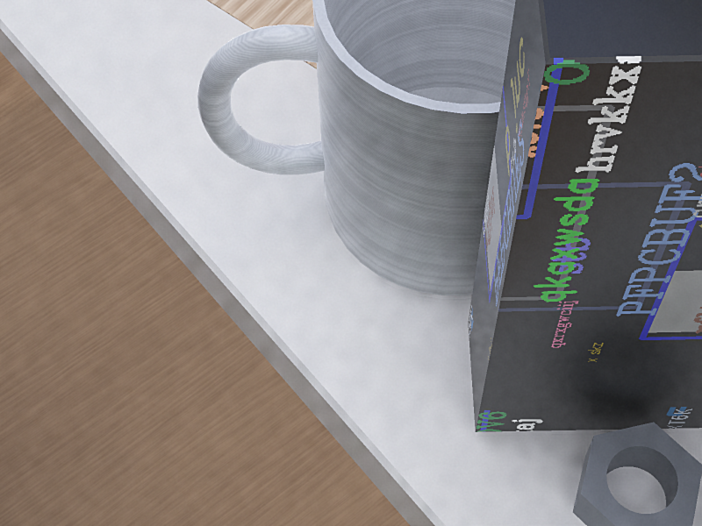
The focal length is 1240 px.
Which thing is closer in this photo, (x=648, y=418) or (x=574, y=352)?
(x=574, y=352)

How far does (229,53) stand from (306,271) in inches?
3.48

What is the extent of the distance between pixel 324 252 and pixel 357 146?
0.068 meters

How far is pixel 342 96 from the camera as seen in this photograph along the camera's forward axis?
0.341 meters

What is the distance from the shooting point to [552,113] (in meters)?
0.238

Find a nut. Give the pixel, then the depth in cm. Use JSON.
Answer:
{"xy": [646, 457], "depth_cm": 36.7}

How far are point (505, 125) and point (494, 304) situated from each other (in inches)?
2.09

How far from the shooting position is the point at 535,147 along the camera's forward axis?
248 mm

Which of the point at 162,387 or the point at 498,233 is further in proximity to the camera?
the point at 162,387

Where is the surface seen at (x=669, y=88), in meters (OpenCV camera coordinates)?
(0.060, -0.033, 0.232)

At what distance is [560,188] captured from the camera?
26.1cm

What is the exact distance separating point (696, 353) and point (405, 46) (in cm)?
14.9

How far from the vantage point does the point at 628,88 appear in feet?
0.761

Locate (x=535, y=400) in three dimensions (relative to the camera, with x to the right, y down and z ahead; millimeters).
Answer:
(54, 40, 359)

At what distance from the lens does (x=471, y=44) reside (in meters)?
0.420

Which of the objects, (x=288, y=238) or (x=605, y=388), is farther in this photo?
(x=288, y=238)

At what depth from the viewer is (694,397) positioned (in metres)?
0.359

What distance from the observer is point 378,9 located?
394 mm
